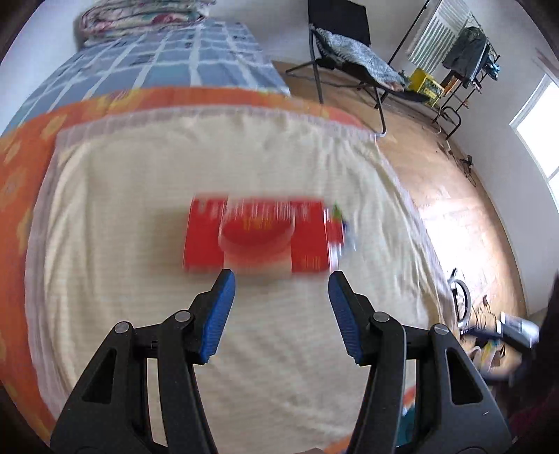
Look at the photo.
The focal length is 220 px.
Prompt: Range to point 334,66?
Response: 785 mm

Prompt: What's the distance from my viewpoint to point 322,372?
Response: 179 mm

Prompt: Give me the direct distance from point 412,153 to point 334,66.
Response: 853 mm

Prompt: For point 147,308 and point 133,143, which is farther from the camera?
Response: point 133,143

Prompt: How far does the camera sit from point 412,153?
Response: 1249 mm

